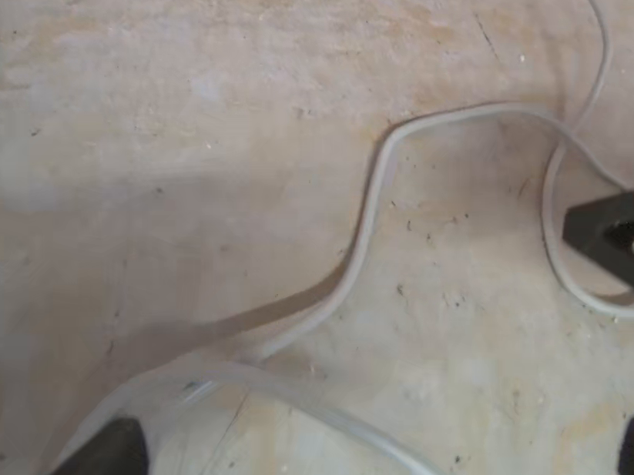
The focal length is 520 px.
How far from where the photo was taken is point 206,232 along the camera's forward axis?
0.257 meters

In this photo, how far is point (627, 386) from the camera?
293 mm

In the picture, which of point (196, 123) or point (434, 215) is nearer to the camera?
point (196, 123)

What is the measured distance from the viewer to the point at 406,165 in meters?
0.302

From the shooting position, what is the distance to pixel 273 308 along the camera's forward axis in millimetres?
254

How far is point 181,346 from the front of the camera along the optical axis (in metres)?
0.239

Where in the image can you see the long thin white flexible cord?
(374,180)

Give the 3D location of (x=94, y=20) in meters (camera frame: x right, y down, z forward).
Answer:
(-0.116, -0.109, 0.278)

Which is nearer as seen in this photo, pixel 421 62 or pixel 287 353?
pixel 287 353

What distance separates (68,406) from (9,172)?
0.096 m

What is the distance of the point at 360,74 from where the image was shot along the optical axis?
31.6 centimetres

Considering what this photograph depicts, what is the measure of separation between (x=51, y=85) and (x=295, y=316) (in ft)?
0.513

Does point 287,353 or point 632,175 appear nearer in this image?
point 287,353

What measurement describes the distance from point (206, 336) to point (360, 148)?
0.125 meters

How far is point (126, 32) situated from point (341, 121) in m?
0.124

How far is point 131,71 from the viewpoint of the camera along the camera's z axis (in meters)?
0.274

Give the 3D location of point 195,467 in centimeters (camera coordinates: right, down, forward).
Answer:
(-4.5, 8.2, 22.6)

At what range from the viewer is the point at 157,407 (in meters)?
0.229
